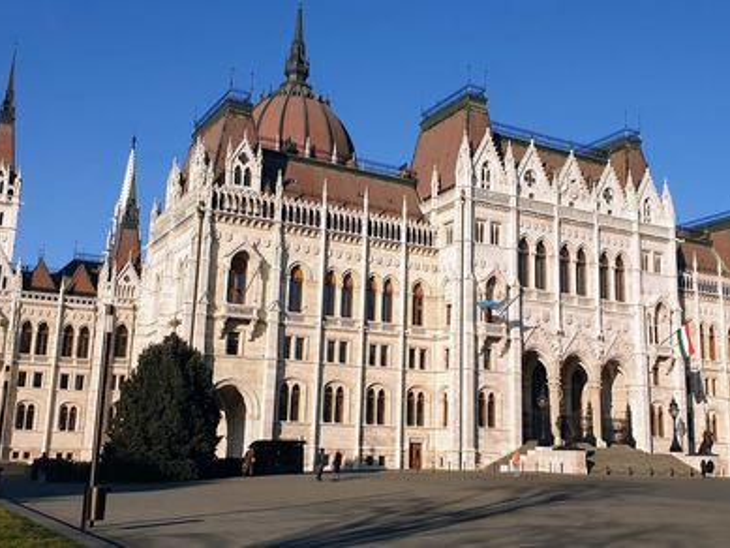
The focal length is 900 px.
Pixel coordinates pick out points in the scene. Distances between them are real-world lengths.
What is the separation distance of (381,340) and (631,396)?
20851mm

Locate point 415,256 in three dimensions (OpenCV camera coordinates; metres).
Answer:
(3.60, -1.26, 63.90)

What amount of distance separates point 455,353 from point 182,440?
2361 centimetres

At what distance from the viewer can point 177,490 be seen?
34357mm

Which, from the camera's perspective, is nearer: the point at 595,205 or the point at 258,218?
the point at 258,218

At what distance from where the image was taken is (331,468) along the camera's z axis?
5678 centimetres

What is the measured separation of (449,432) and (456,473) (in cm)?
876

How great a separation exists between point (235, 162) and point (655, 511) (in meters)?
39.7

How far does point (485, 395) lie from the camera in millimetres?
61322

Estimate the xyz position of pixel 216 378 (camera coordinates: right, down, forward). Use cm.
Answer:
(-891, 628, 5524)

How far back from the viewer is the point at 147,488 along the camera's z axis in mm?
35669

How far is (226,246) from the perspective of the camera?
2256 inches

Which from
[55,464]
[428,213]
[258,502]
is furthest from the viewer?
[428,213]

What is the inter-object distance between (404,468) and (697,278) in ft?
113

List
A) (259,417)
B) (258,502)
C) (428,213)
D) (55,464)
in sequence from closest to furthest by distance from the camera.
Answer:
(258,502), (55,464), (259,417), (428,213)

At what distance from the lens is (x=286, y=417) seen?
57.1 m

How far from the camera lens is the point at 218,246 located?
187 ft

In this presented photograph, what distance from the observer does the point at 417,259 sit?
63892 mm

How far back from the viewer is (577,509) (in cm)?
2596

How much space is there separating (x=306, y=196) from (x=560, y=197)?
19562 mm

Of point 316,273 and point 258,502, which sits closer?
point 258,502

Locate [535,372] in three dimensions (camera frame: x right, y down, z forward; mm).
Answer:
(12529, 7230, 65713)

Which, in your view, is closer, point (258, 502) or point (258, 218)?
point (258, 502)
